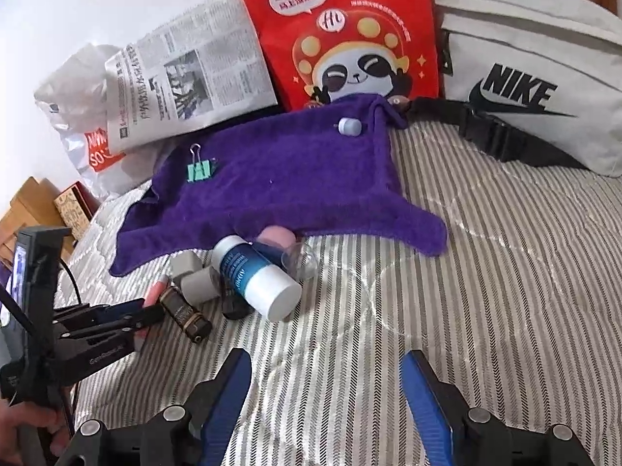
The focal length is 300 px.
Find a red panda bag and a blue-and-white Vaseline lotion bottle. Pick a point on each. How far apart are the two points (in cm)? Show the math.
Red panda bag: pixel (340, 17), depth: about 27.2 cm
Blue-and-white Vaseline lotion bottle: pixel (264, 286), depth: about 21.1 cm
Offset in the image plane: about 33.3 cm
Depth offset = 27.2 - 21.1 = 6.1 cm
Distance = sqrt(offset in the image plane^2 + depth offset^2) = sqrt(33.3^2 + 6.1^2) = 33.9 cm
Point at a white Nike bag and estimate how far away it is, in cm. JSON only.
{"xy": [498, 66], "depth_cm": 24.3}
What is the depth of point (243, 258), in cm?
22.5
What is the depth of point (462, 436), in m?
0.066
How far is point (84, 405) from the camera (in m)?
0.226
